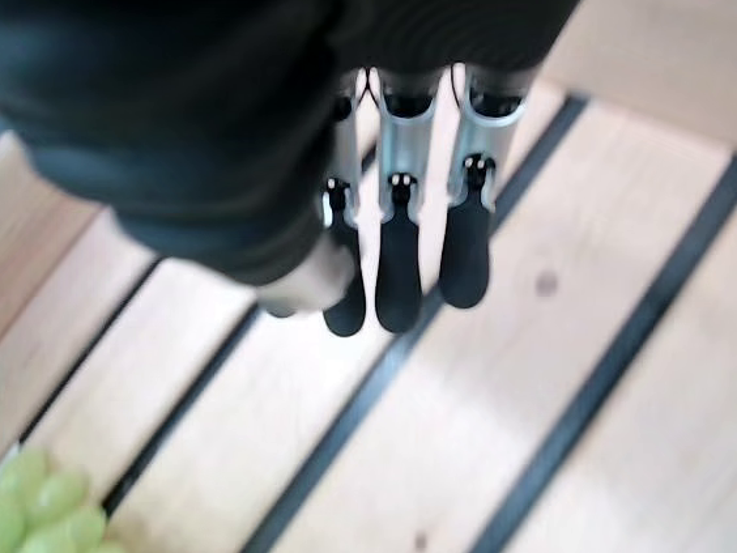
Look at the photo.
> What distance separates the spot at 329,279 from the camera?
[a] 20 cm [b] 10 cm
b
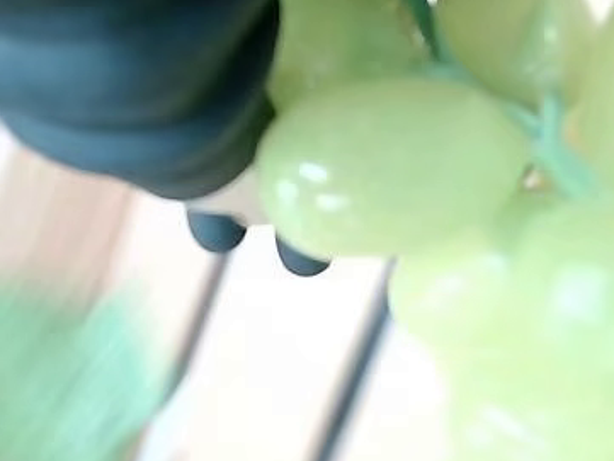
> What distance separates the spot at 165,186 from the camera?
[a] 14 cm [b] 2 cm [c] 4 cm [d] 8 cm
d
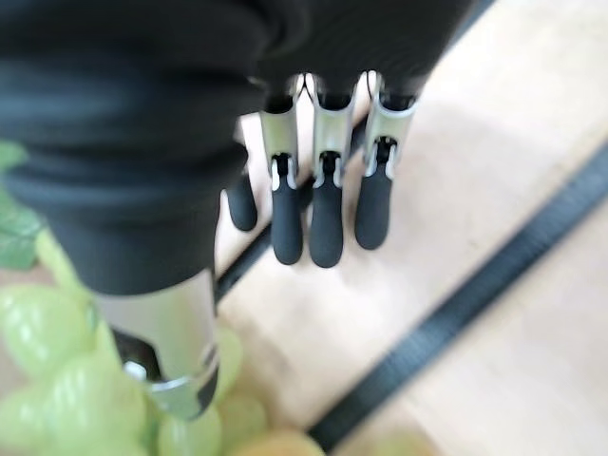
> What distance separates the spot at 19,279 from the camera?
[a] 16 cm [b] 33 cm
a
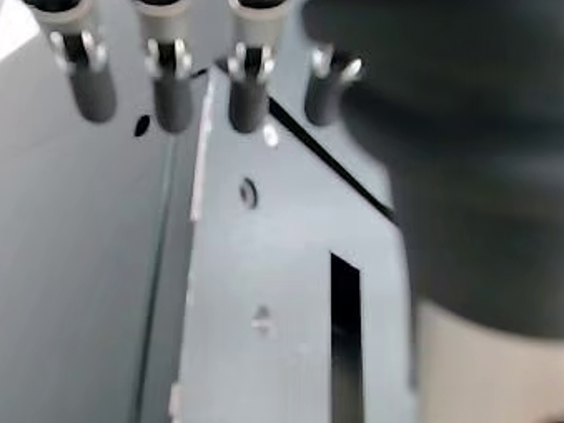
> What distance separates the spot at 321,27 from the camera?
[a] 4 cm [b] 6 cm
b
